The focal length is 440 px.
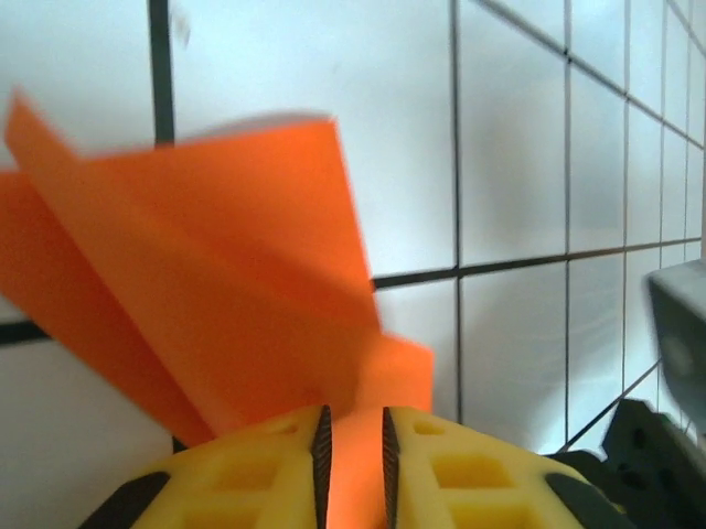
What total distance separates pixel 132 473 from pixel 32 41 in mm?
77

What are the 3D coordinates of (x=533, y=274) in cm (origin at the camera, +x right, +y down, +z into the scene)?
(8.2, 0.4, 19.5)

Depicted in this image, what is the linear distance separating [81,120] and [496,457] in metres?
0.09

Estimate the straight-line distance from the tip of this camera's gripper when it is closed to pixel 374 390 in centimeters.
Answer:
2.3

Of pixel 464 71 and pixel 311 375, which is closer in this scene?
pixel 311 375

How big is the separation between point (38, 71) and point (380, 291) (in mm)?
90

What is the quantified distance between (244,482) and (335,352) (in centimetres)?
4.0

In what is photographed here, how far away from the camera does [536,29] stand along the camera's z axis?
7.53 inches

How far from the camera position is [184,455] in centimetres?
7.0

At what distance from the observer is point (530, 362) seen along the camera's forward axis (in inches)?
7.71

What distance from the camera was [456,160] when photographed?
15.1 centimetres

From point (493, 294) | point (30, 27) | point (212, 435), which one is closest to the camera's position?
point (30, 27)

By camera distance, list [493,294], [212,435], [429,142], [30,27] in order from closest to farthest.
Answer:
[30,27] < [212,435] < [429,142] < [493,294]

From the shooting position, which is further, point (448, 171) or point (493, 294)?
point (493, 294)

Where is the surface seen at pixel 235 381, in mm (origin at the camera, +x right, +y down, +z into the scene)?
(-24, 24, 89)

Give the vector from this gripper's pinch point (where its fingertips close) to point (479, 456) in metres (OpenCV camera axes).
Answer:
(0.020, -0.003, -0.023)

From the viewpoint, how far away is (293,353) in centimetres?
9.9

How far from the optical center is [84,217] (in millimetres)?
73

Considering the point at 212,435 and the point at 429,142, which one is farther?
the point at 429,142

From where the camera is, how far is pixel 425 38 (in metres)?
0.14

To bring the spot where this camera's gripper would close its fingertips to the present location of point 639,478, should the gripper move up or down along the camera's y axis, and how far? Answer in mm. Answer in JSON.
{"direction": "down", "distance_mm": 28}

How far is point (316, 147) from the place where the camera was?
4.19 inches

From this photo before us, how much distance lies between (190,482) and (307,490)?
17mm

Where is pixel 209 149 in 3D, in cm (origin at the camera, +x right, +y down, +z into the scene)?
(-2.9, -2.4, 8.8)

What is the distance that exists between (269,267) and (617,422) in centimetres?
13.4

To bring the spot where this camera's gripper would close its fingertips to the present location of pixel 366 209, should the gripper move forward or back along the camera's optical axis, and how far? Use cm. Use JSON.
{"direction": "forward", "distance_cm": 2.8}

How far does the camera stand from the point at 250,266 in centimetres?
9.4
